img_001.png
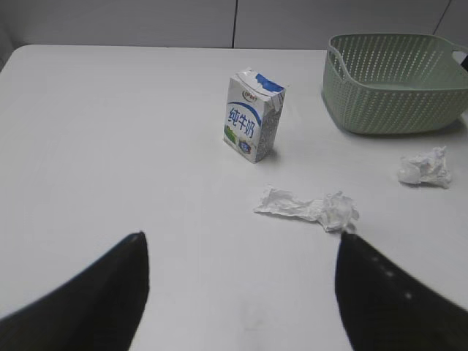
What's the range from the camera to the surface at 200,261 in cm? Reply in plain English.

It's roughly 35.5 cm from the lens.

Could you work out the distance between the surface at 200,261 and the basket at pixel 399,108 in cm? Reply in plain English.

That's roughly 31.8 cm.

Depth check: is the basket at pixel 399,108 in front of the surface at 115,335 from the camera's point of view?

no

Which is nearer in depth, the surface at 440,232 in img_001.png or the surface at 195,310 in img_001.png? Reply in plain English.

The surface at 195,310 in img_001.png.

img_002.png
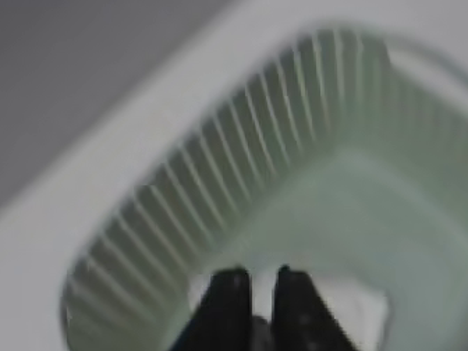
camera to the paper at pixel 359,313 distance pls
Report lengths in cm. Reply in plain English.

About 38.9 cm.

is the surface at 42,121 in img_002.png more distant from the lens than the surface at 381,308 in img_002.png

yes

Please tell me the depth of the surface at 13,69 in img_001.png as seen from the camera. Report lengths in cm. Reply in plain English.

57.5 cm.

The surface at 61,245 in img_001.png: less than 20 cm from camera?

no

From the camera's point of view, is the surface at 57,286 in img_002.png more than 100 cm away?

no

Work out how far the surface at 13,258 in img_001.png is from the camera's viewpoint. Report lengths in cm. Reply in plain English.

That's 34.4 cm.

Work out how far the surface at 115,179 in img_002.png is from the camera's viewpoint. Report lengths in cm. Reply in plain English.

The camera is 47.7 cm from the surface at 115,179 in img_002.png.

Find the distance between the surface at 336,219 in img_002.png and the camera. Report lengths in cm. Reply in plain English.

It's roughly 42.6 cm from the lens.

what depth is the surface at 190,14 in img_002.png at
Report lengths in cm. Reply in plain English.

51.6 cm, roughly.

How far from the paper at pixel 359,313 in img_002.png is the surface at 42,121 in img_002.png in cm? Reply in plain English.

~24.9 cm

